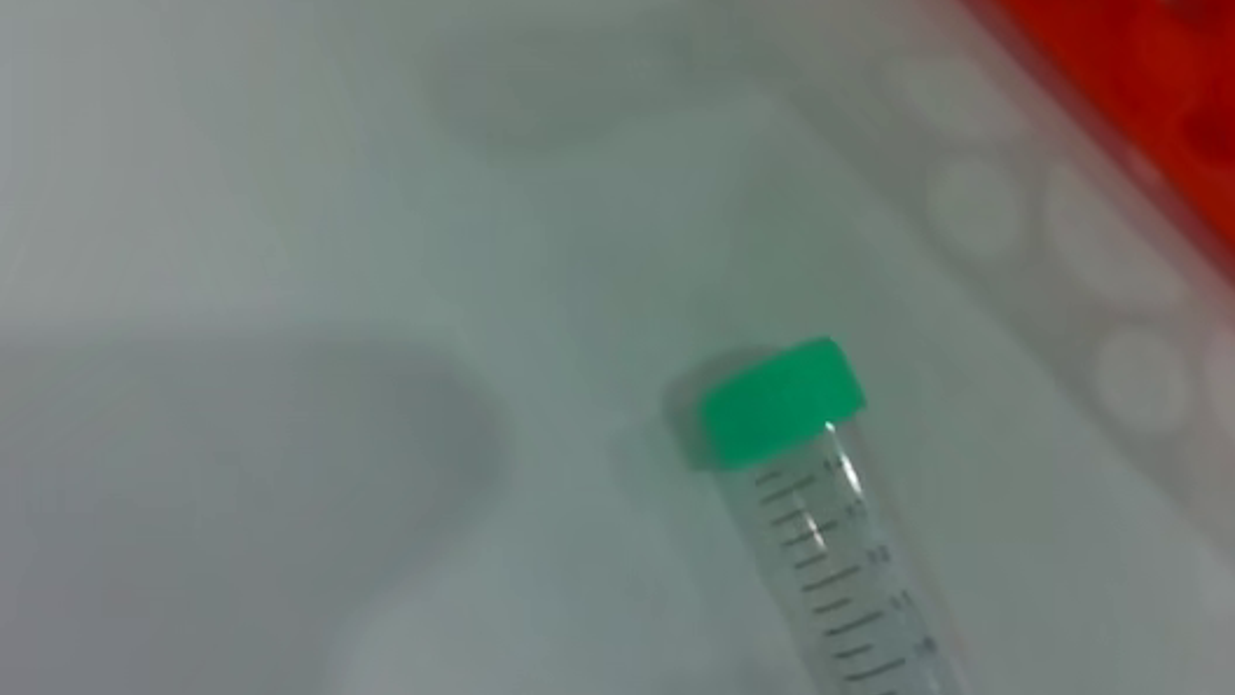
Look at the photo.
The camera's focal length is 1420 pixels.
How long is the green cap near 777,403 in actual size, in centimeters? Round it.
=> 2
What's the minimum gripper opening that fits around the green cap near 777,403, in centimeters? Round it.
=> 1
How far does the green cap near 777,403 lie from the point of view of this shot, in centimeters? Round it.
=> 17
